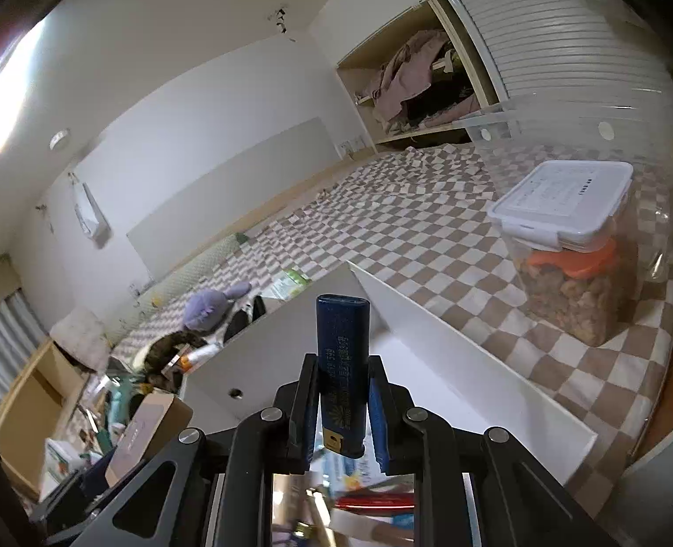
Query: Is it the point at [468, 274] or the point at [457, 148] that's farther from the camera?
[A] the point at [468, 274]
[B] the point at [457, 148]
Result: [B] the point at [457, 148]
Query: Who's closer to the camera, the point at [229, 369] or the point at [376, 484]?
[A] the point at [376, 484]
[B] the point at [229, 369]
Result: [A] the point at [376, 484]
Query: Which is nearer to the camera, would you say: the point at [450, 231] or the point at [440, 439]?
[A] the point at [450, 231]
[B] the point at [440, 439]
Result: [B] the point at [440, 439]
Query: Tell me the distance from the camera to the point at [517, 225].
[A] 99 mm
[B] 50 mm
[C] 25 mm
[D] 197 mm
Result: [D] 197 mm
